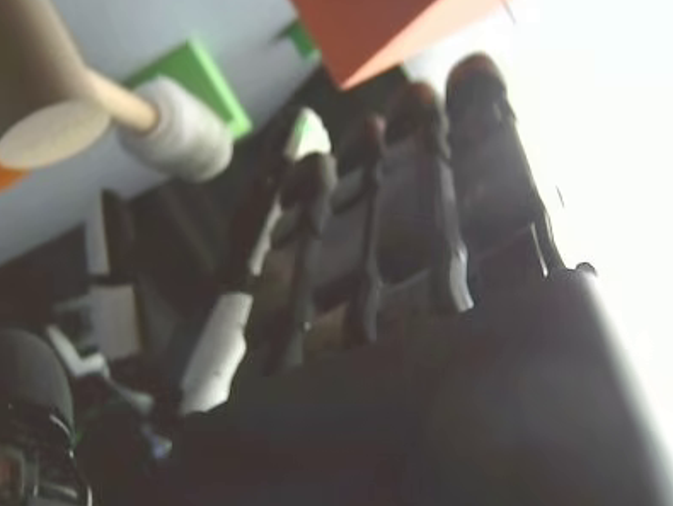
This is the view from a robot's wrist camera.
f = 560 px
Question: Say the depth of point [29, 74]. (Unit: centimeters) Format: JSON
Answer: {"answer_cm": 17.0}

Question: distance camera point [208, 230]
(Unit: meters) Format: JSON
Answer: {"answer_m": 0.957}

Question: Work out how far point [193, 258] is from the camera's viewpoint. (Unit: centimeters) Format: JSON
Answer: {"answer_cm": 94.2}

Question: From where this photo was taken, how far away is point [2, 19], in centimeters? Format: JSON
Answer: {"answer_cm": 17.3}

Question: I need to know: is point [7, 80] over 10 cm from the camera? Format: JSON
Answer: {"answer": true}

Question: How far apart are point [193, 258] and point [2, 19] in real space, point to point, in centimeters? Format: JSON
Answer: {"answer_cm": 78.5}

